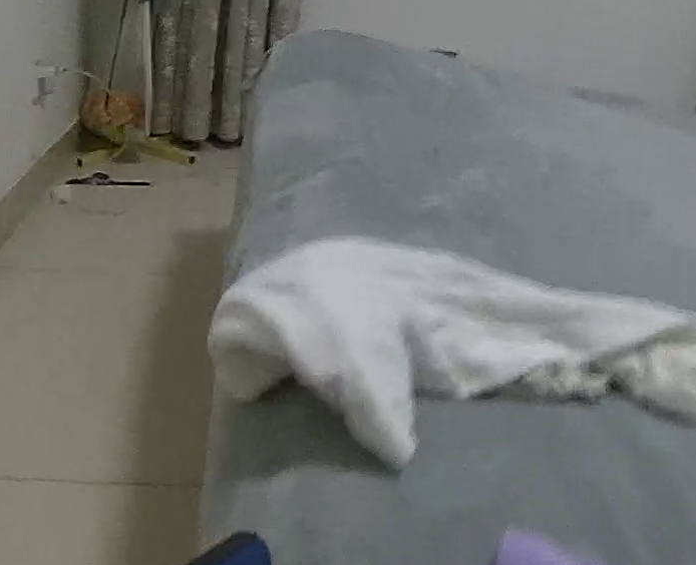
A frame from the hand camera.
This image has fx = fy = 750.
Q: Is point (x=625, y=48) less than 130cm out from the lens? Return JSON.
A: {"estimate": false}
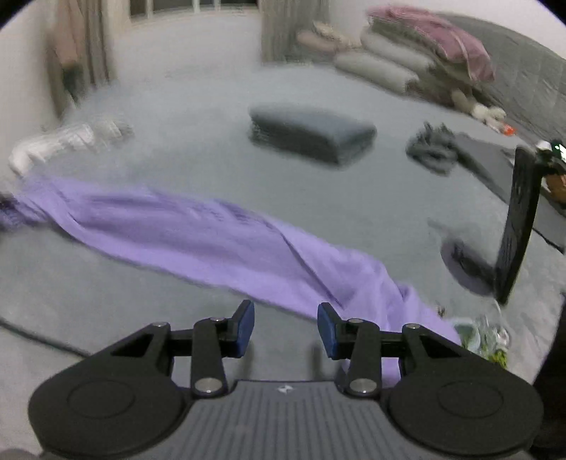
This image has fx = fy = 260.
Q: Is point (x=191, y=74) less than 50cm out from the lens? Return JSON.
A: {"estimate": false}
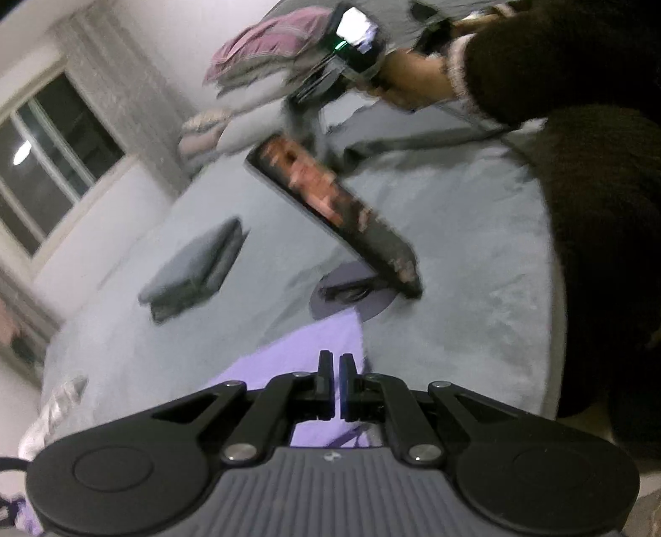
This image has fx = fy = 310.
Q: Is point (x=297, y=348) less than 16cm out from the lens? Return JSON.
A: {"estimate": false}
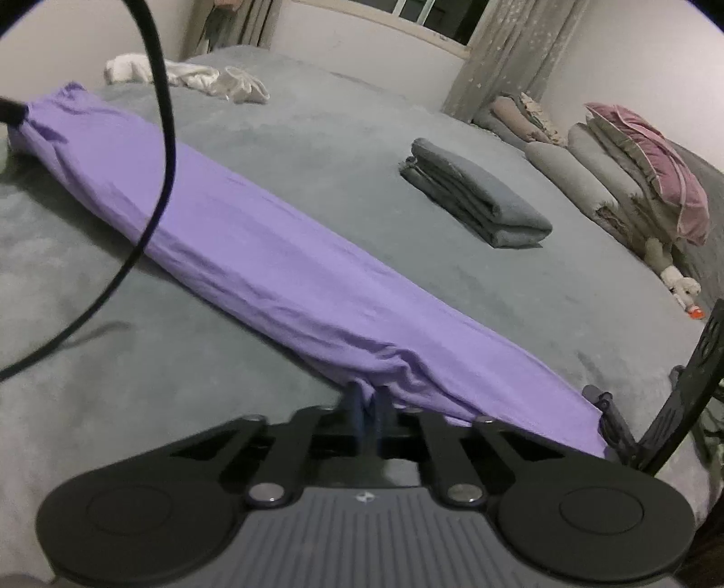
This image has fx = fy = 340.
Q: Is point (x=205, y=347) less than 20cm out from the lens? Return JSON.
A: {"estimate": true}
